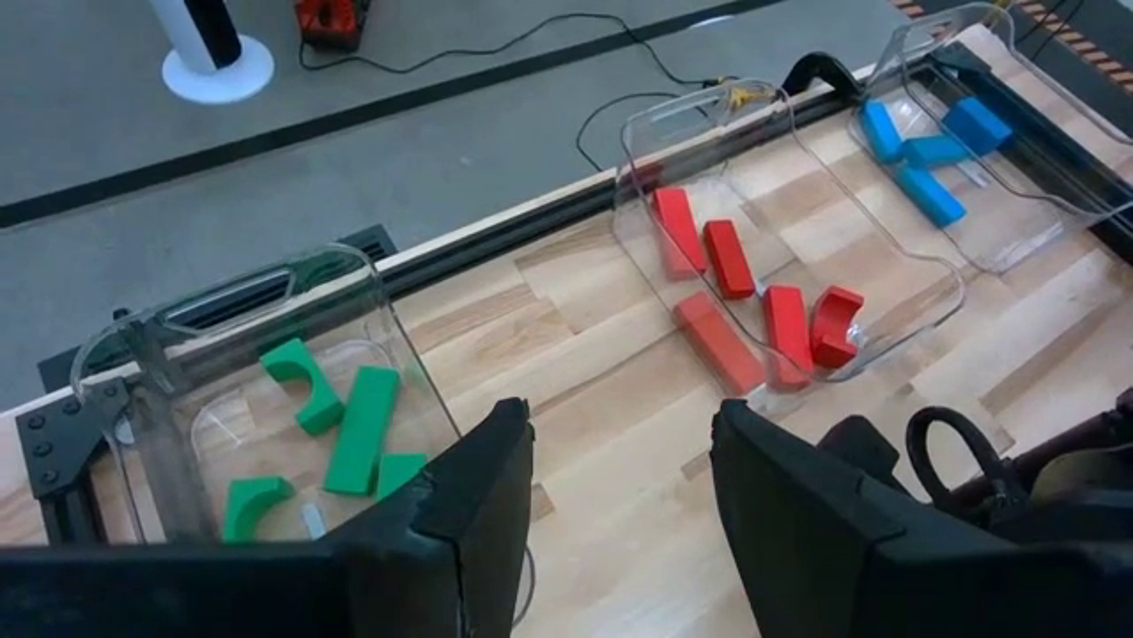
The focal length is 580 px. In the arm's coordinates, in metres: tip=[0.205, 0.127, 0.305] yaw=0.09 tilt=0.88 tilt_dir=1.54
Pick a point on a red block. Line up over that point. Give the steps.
Red block: at (701, 321)
Where the gripper would land: (518, 590)
Error right in the image ≈ 0.139 m
Error up in the image ≈ 0.202 m
Image right, in the arm's axes = (cos(yaw), sin(yaw)) = (cos(0.09), sin(0.09)) = (0.996, 0.090)
Image up, in the arm's axes = (-sin(yaw), cos(yaw)) = (-0.090, 0.996)
Move = error right × image right + error up × image up = 0.139 × (0.996, 0.090) + 0.202 × (-0.090, 0.996) = (0.120, 0.214) m
Goal = tip + move = (0.205, 0.127) + (0.120, 0.214) = (0.325, 0.341) m
Length of the move = √(0.120² + 0.214²) = 0.245 m
Lined up before moving (within 0.02 m)? 0.245 ≥ 0.02, so no
